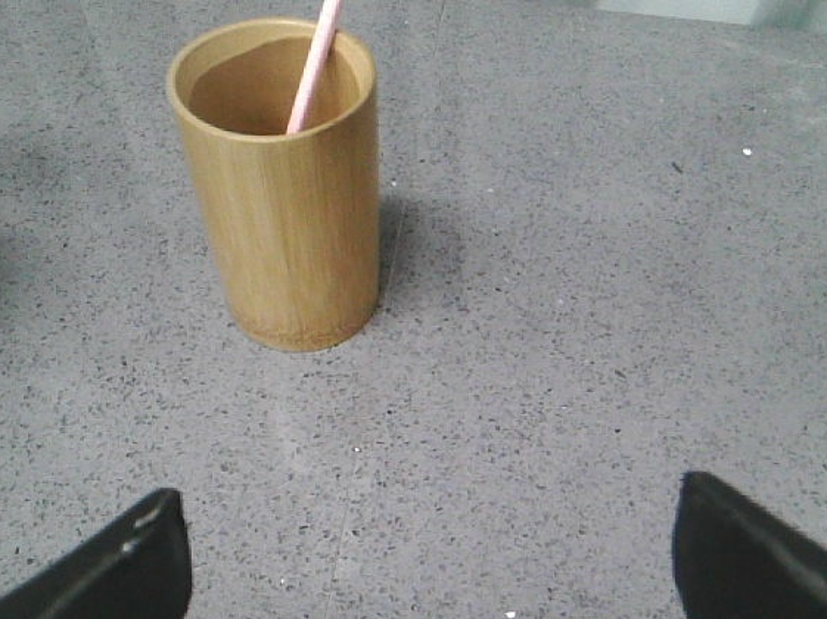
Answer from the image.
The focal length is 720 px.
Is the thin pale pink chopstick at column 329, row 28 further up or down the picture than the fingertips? up
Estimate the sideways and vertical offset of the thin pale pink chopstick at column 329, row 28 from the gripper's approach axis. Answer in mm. left 44 millimetres, then up 84 millimetres
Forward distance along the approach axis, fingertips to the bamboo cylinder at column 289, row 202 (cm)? approximately 18.1 centimetres
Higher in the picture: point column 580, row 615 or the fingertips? the fingertips
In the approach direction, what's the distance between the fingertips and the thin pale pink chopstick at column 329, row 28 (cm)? approximately 22.4 centimetres
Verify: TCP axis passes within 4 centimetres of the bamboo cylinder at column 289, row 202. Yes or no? no
